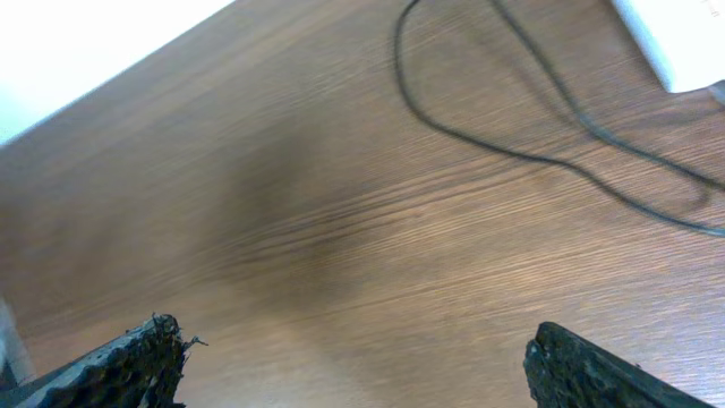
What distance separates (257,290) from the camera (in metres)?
0.38

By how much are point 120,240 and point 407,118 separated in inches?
16.48

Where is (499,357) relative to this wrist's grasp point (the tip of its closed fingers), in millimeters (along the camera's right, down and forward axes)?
(106, 82, 182)

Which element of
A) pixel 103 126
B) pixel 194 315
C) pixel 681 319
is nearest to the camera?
pixel 681 319

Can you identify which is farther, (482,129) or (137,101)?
(137,101)

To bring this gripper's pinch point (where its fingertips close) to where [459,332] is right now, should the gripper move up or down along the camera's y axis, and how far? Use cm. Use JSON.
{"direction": "down", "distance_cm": 6.9}

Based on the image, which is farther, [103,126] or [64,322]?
[103,126]

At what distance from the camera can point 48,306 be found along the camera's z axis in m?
0.52

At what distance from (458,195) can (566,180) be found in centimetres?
8.6

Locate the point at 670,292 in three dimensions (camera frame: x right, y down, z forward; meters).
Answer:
(0.210, 0.061, 0.246)

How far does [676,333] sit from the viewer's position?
0.785ft

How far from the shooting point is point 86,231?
53.8cm

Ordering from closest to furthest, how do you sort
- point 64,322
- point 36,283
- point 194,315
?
point 194,315, point 64,322, point 36,283

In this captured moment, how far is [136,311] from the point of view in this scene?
446mm

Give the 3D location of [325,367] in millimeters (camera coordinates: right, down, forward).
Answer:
(-30, 148, 329)

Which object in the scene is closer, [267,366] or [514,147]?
[514,147]

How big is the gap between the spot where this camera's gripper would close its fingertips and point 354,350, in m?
0.25

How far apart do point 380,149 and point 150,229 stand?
1.077 ft

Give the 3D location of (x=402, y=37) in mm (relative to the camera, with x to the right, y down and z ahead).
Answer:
(48, -182, 405)

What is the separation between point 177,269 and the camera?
0.44 m

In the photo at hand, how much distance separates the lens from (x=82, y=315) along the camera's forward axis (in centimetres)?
48.5

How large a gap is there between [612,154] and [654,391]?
279 millimetres

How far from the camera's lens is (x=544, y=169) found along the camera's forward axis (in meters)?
0.30

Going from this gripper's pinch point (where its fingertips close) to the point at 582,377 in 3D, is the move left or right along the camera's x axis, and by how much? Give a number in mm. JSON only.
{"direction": "right", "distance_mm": 46}

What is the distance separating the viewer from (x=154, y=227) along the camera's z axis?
479 mm

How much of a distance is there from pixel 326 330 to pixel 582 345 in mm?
287

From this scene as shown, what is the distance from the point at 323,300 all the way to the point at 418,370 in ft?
0.35
